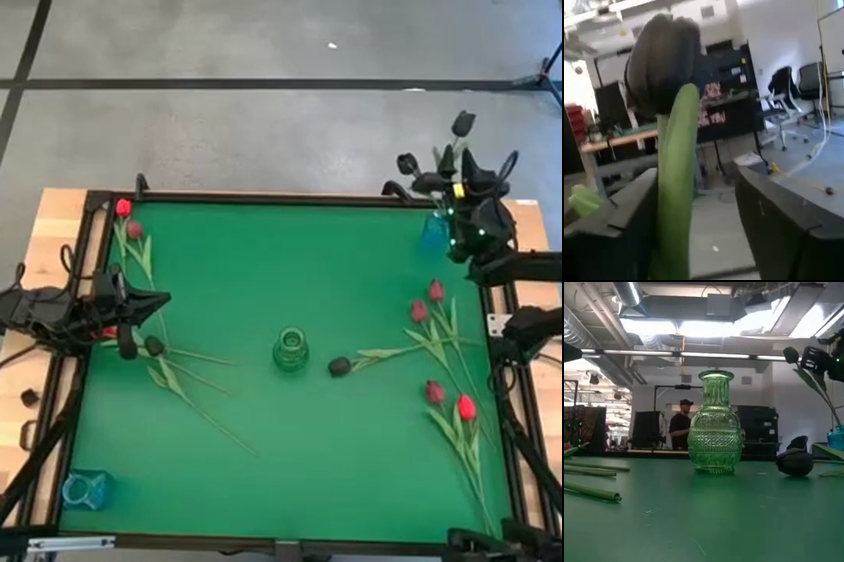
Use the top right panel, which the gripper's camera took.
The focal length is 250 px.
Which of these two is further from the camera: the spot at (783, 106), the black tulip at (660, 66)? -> The spot at (783, 106)
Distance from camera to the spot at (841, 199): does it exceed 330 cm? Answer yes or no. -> No
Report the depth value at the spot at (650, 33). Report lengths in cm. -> About 10.9 cm
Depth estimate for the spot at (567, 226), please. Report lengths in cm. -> About 262.5 cm
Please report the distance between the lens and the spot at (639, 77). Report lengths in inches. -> About 4.2 in
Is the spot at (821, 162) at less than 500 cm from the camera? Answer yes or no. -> Yes
